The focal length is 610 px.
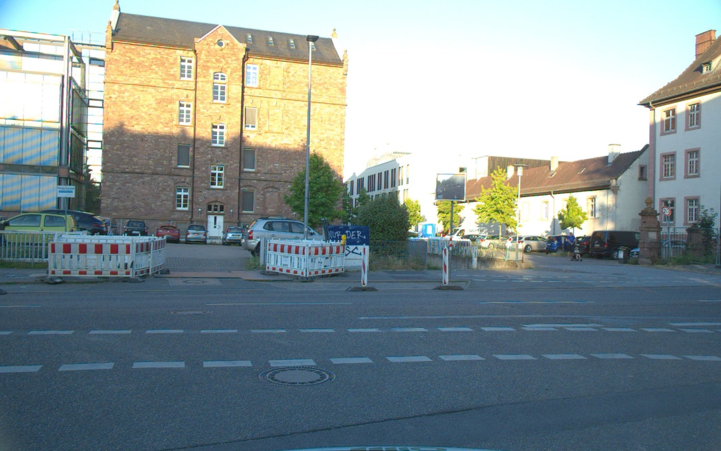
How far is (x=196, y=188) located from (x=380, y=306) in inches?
1861

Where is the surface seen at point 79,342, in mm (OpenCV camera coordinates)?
(-3438, 1381, 7258)

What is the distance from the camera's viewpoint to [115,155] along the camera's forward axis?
5482 centimetres

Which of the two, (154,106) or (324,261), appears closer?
(324,261)

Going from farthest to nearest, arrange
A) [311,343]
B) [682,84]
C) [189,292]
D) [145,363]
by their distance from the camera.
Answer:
[682,84] > [189,292] > [311,343] > [145,363]

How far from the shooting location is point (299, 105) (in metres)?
59.6

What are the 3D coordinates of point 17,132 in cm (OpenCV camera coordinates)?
(-3003, -738, 5225)

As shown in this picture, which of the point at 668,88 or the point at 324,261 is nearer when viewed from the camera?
the point at 324,261

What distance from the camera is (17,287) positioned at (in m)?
15.7

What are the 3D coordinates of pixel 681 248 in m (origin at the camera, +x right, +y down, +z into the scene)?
(18.65, 1.49, 35.85)

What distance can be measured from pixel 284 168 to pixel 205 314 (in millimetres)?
49950

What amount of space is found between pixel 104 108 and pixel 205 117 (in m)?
8.78

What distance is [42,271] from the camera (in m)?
18.8

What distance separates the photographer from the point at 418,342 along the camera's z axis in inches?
312

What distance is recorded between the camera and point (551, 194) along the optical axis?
60.4m

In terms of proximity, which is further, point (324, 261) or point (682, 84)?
point (682, 84)

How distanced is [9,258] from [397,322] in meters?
16.1

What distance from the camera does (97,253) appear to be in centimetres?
1655

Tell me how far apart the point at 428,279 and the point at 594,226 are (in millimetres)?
38603

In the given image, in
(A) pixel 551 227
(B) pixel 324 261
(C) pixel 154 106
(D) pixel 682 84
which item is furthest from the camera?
(A) pixel 551 227

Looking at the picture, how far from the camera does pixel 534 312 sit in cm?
1147

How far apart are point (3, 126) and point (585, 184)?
168ft

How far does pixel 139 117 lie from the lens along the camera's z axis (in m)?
55.4
